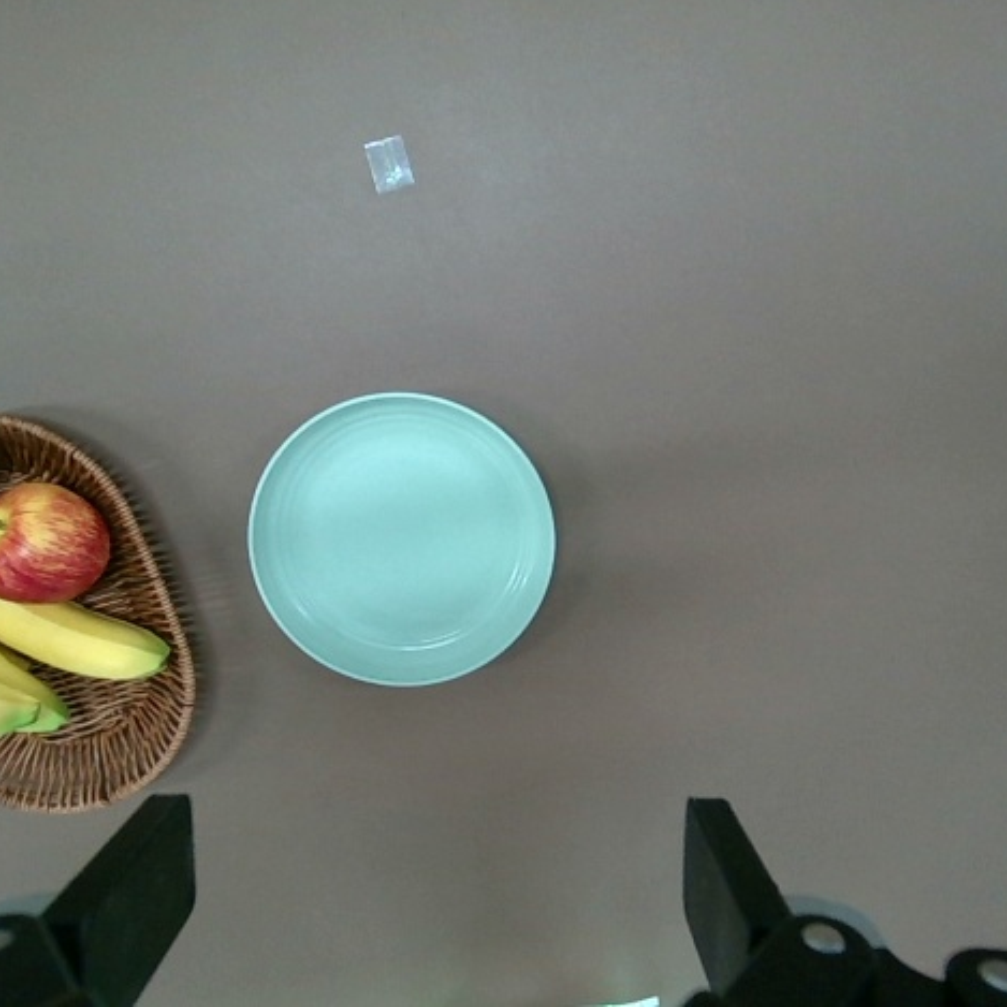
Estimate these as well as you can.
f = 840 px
direction to move the basket near [93, 705] to reach the empty plate near [402, 537], left or right: right
Toward the basket near [93, 705], the empty plate near [402, 537] must move in the image in this vertical direction: down.
